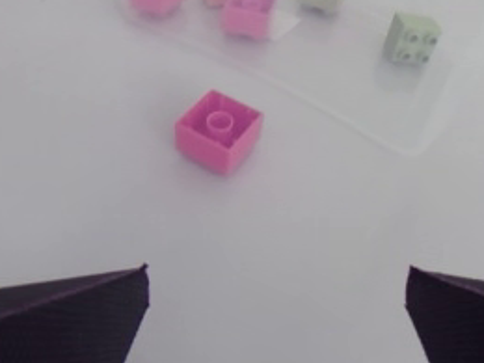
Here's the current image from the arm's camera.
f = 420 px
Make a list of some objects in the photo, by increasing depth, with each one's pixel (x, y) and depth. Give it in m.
1. green toy block: [412, 40]; 0.181 m
2. pink toy block: [218, 133]; 0.201 m

